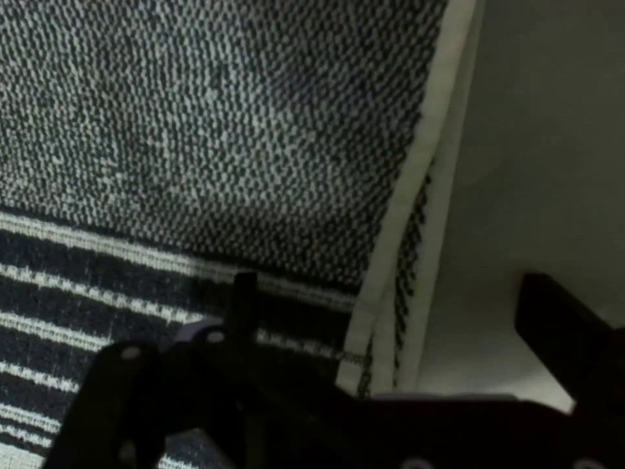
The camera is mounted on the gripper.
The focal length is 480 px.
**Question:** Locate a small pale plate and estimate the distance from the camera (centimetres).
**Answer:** I don't see the small pale plate anywhere in the frame.

**Question:** In this picture, how far from the camera is the spot at x=528, y=108? No need to be exact.
**Answer:** The depth of the spot at x=528, y=108 is 16 centimeters.

**Question:** please estimate depth for the spot at x=86, y=245
No need to be exact.
**Answer:** The camera is separated from the spot at x=86, y=245 by 18 centimeters.

